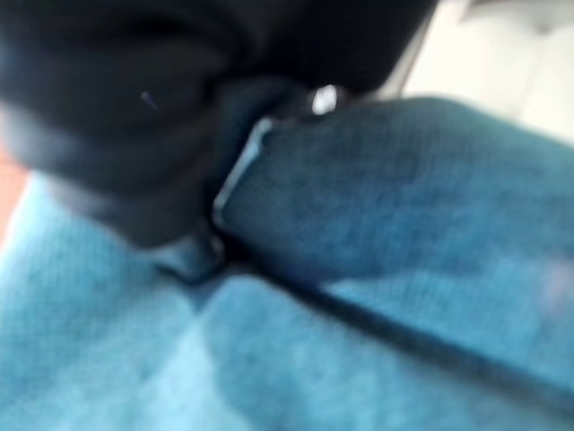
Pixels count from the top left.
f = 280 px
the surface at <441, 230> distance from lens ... 7.5cm
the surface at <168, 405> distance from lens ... 7.6cm
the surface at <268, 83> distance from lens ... 6.8cm
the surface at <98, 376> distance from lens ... 8.0cm
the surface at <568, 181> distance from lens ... 6.9cm
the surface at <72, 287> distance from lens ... 8.2cm
